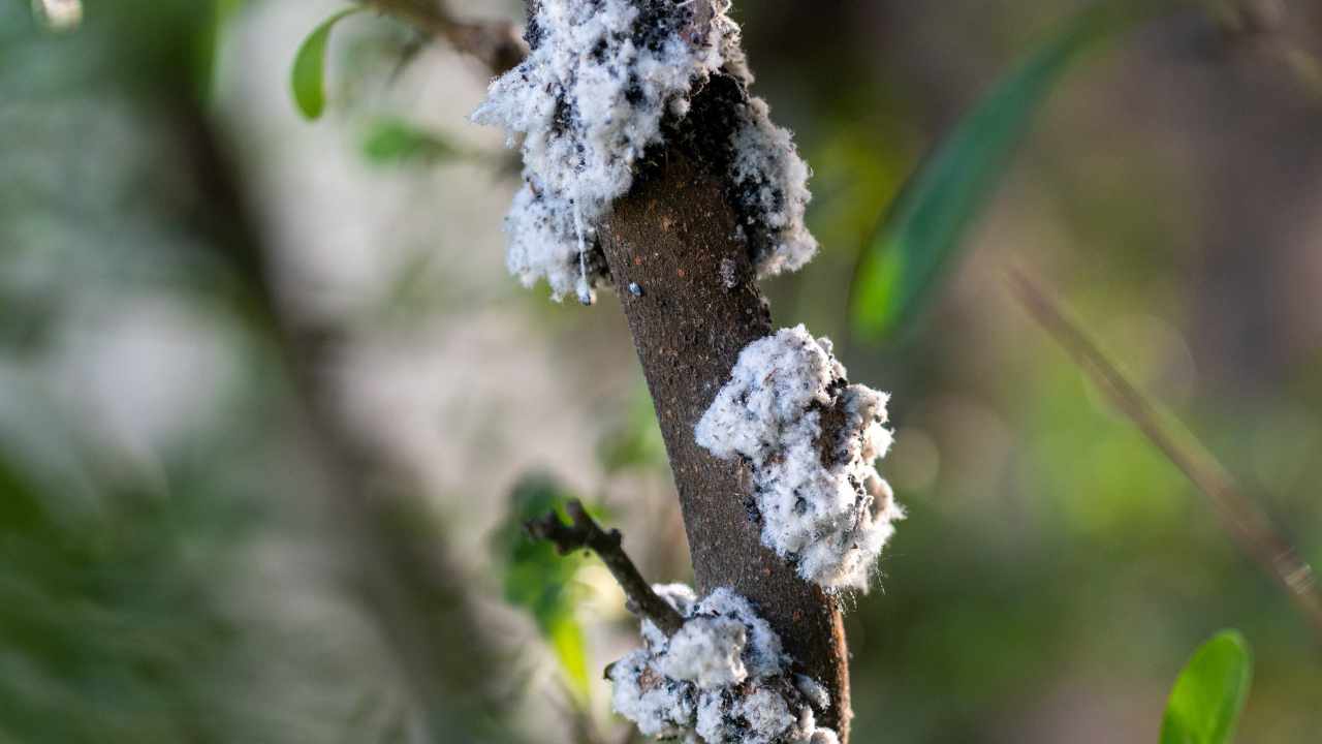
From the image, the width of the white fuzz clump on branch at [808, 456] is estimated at 1.6 centimetres.
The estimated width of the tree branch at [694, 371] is 1.5 centimetres.
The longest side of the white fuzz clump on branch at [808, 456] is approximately 3.0 centimetres.
